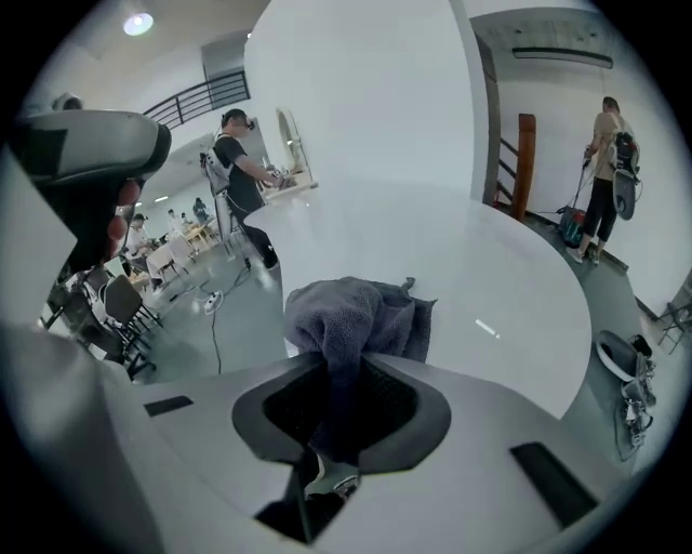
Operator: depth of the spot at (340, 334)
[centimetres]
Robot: 9.2 cm
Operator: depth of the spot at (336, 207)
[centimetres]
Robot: 46.4 cm
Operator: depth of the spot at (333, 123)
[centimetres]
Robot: 72.4 cm
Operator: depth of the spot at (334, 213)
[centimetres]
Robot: 41.6 cm
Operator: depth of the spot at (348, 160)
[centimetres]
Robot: 79.8 cm
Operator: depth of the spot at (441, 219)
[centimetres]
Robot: 27.4 cm
